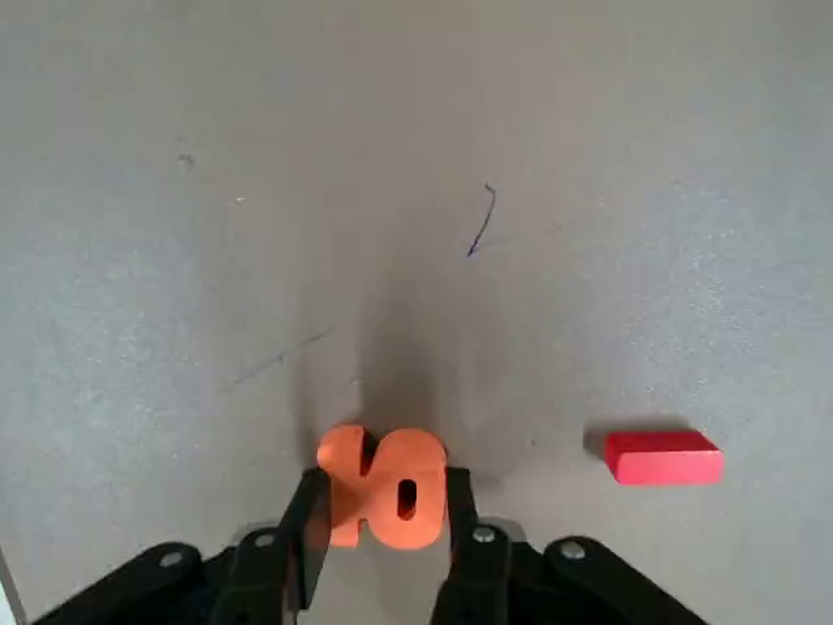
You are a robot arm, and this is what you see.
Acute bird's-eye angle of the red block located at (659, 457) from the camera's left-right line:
1 degree
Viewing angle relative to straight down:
14 degrees
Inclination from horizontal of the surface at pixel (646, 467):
4 degrees
